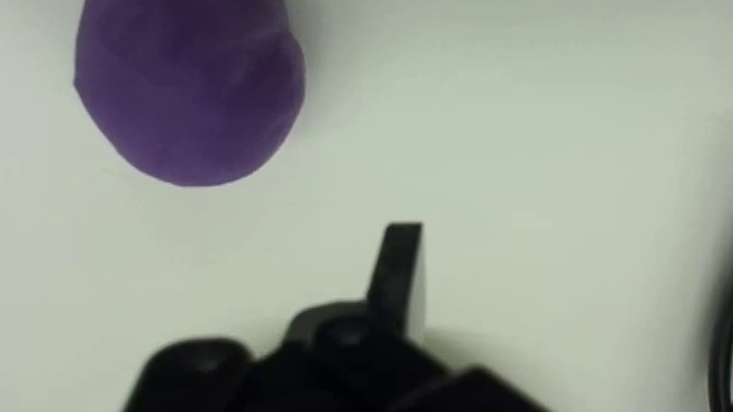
sensor-to-surface at (x=433, y=293) distance: 334 mm
the surface at (x=270, y=286) depth from viewpoint: 338 mm
the surface at (x=123, y=10) vs the surface at (x=553, y=362) closest: the surface at (x=123, y=10)
nearest pick (the surface at (x=68, y=213), the surface at (x=170, y=86)): the surface at (x=170, y=86)
the surface at (x=476, y=71) range from camera: 301 mm
